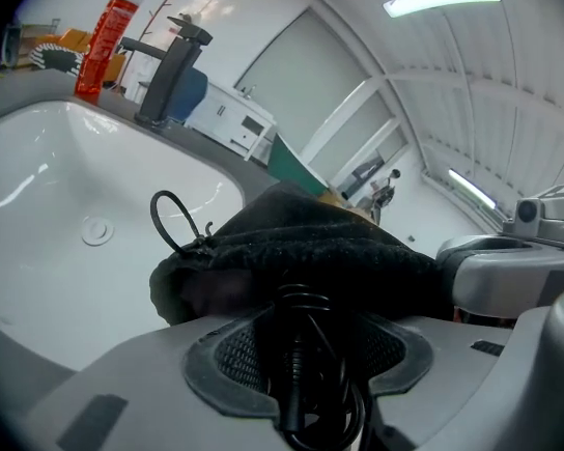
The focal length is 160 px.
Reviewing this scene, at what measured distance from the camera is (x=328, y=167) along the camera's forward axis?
3148 millimetres

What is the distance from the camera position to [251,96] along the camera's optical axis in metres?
2.120

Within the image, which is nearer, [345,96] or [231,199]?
[231,199]

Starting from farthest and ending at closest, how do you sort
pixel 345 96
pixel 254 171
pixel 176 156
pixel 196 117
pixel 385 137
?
pixel 385 137, pixel 345 96, pixel 196 117, pixel 254 171, pixel 176 156

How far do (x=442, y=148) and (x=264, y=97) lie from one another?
3.673 m

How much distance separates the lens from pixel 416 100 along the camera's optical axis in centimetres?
182.2

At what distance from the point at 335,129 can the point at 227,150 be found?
116.14 inches

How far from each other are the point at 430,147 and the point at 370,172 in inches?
61.13

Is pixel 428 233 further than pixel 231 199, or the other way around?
pixel 428 233

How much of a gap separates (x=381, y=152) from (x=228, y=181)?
4.024 m

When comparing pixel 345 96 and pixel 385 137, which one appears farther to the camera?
pixel 385 137

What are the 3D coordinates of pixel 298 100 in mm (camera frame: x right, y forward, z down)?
(206, 2231, -2114)

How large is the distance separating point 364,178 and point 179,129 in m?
4.000

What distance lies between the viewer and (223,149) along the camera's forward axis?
32.7cm

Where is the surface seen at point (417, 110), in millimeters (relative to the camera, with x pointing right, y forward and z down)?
(2630, 2034, -2384)

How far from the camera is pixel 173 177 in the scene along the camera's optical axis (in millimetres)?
237

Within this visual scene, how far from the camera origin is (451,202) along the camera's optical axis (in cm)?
273.0

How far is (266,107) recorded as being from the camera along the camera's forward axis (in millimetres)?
2263

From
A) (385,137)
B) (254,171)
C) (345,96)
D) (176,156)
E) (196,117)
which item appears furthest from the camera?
(385,137)

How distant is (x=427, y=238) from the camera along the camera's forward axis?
308.9 cm

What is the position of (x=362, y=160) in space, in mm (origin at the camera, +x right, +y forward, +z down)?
(1720, 3006, -1450)

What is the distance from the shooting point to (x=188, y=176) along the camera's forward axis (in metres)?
0.246

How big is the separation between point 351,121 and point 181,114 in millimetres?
2824
